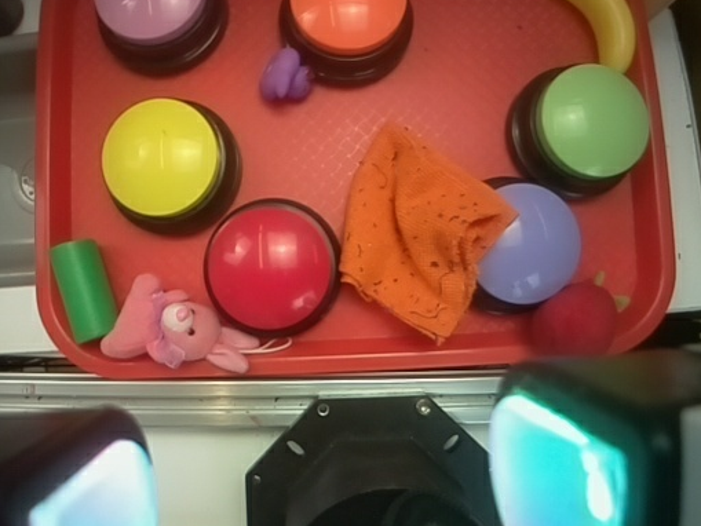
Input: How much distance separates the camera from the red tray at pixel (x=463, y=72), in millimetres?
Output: 306 millimetres.
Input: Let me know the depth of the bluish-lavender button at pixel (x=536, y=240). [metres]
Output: 0.264 metres.
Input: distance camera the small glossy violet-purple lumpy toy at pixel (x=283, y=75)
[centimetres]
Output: 27.6 centimetres.
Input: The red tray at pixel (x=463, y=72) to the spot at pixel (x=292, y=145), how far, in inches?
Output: 4.9 inches.
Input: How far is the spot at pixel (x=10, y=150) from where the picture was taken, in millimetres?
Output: 286 millimetres.
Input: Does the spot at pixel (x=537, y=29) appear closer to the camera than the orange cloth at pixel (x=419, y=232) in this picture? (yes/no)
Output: No.
